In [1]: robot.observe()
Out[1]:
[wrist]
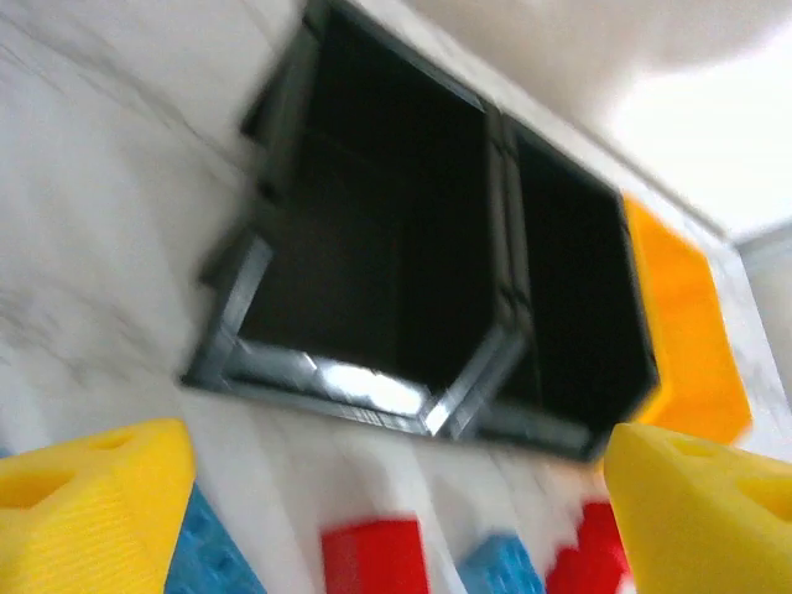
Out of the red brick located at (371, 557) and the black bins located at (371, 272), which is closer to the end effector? the red brick
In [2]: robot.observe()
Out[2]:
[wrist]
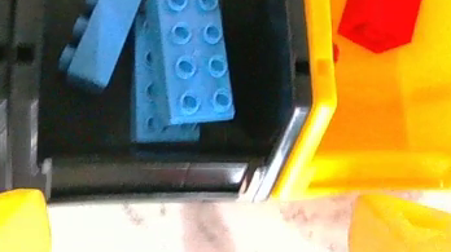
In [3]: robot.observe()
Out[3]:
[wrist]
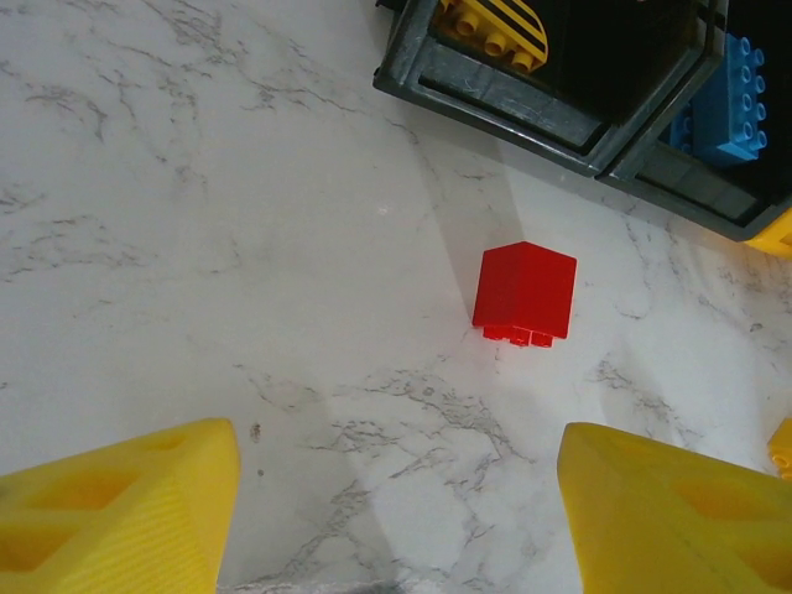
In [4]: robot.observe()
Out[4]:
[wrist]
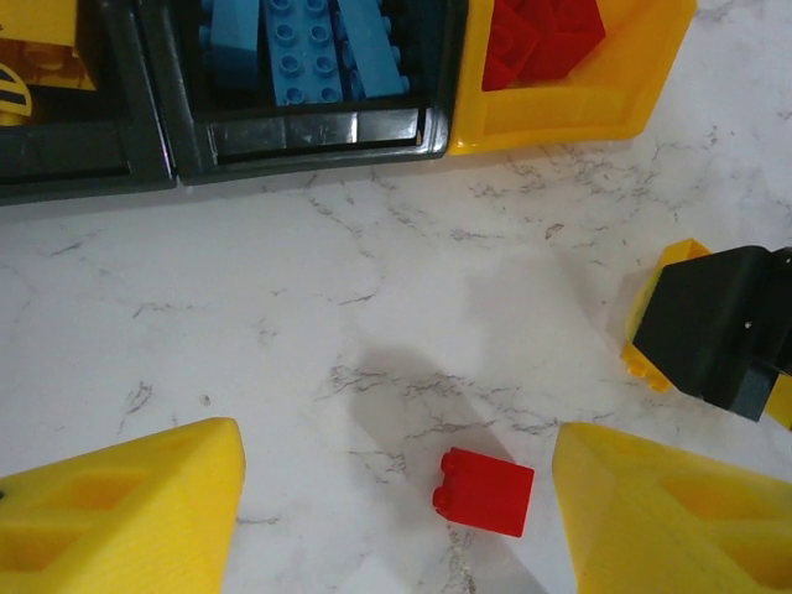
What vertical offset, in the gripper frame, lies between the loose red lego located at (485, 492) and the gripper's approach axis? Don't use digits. eleven centimetres down
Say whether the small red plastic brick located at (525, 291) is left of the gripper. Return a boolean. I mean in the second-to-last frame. false
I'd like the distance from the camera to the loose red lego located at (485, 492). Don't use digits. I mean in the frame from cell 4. twenty-two centimetres
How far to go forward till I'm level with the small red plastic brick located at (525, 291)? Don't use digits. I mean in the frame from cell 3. twelve centimetres
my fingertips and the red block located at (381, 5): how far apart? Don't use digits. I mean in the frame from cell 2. twenty-three centimetres
